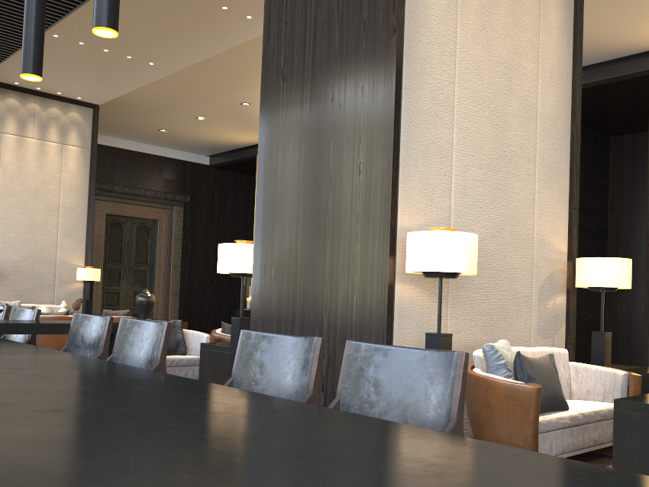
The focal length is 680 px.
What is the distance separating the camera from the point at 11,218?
35.9ft

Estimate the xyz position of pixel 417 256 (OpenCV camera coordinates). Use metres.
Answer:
(0.48, 0.07, 3.46)

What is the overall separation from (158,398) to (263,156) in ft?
10.5

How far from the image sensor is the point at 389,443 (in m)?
1.17

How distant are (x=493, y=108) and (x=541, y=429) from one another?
2.08 meters

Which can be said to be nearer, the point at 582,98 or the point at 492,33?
the point at 492,33

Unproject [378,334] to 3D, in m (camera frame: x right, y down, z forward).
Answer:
(0.30, 0.50, 3.71)

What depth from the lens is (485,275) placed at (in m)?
4.35

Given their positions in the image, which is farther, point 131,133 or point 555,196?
point 131,133

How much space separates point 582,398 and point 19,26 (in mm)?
7211

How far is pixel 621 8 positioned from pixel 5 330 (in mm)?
7268

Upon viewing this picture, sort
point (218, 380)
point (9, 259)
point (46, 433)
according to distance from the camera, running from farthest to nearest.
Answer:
point (9, 259) > point (218, 380) > point (46, 433)

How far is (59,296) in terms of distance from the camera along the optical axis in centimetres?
1138

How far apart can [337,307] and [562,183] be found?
217 centimetres

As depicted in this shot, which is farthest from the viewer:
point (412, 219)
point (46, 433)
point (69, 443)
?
point (412, 219)

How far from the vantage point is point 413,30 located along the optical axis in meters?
3.94

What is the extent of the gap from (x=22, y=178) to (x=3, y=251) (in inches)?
47.8

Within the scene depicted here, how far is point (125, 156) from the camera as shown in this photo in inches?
611

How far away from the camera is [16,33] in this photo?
8223mm

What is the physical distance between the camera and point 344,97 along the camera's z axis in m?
4.09

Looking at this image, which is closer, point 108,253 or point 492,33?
point 492,33

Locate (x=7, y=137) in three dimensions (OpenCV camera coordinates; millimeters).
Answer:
(-5050, -1690, 10954)

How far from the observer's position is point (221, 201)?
56.4 feet
